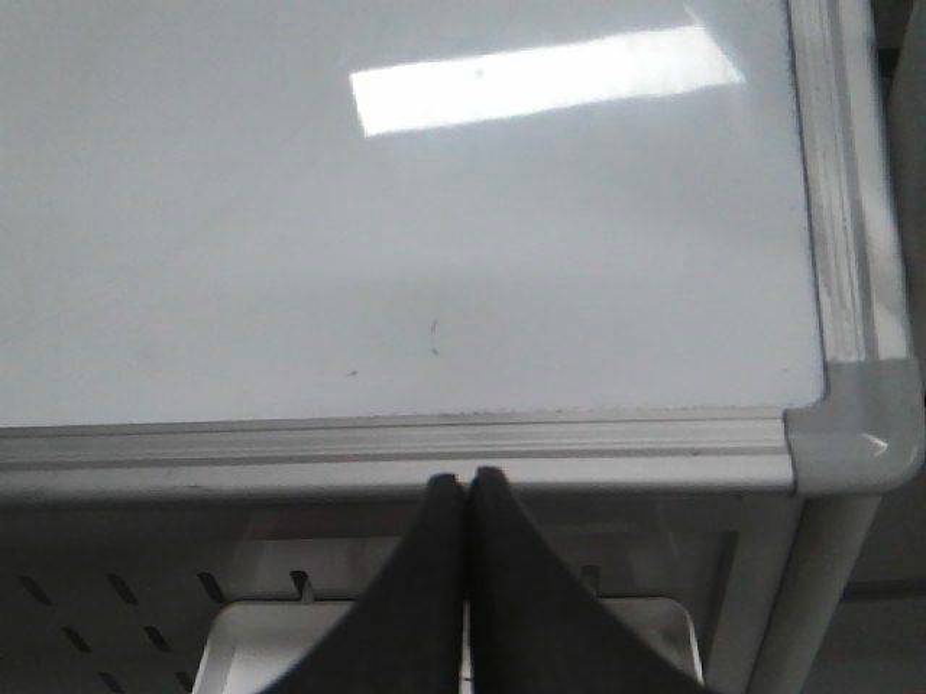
What is the fingertip distance to the white tray at [290, 642] in centimetres?
23.9 centimeters

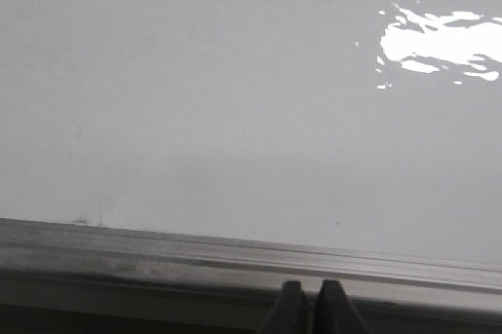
What is the fingertip distance to the rail at [292, 256] in centimetres?
7.1 centimeters

